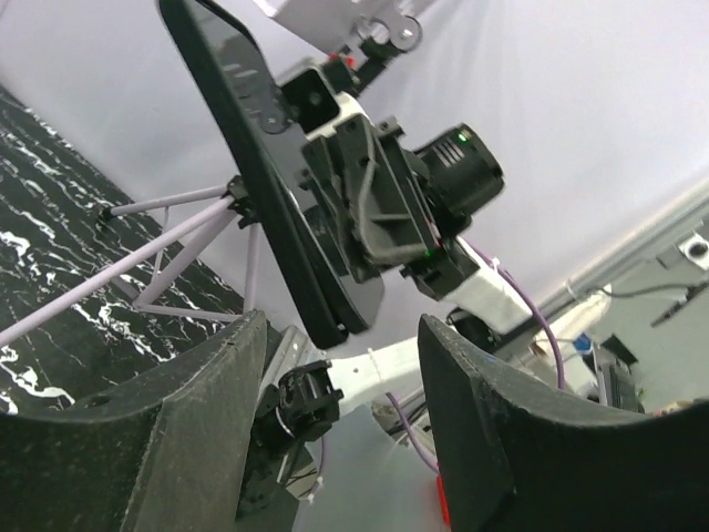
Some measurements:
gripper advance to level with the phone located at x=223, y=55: 0.090 meters
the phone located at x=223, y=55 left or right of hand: left
